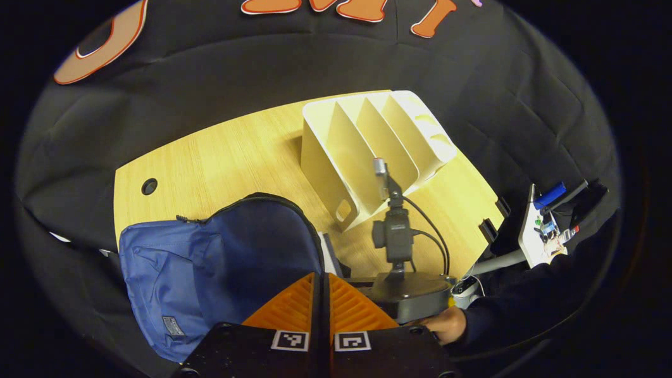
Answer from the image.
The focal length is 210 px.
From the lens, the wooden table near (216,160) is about 47 centimetres away.
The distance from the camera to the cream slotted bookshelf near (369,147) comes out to 37 centimetres.
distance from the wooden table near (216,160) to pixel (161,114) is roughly 22 centimetres
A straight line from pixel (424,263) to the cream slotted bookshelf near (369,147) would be 33 centimetres long.
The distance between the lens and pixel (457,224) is 51 centimetres.
